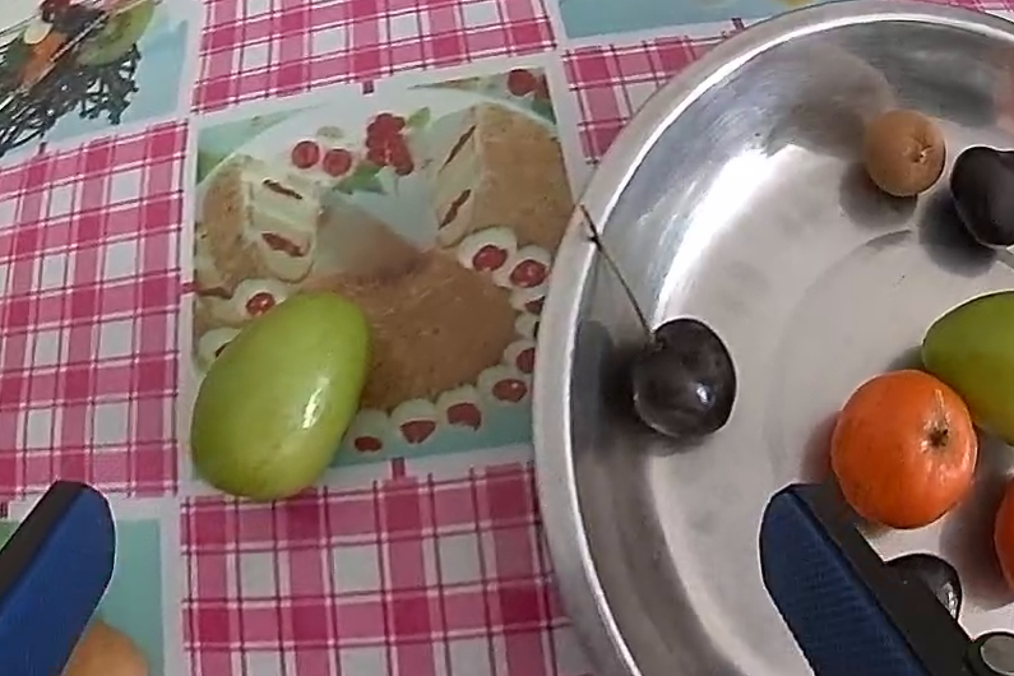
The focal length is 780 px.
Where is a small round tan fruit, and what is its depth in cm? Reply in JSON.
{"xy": [906, 147], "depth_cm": 18.6}
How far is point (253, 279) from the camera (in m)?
0.224
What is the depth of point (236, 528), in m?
0.194
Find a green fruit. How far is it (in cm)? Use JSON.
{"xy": [276, 406], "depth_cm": 17.3}
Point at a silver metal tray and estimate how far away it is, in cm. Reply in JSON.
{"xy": [736, 211], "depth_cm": 20.5}
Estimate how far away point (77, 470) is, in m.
0.206
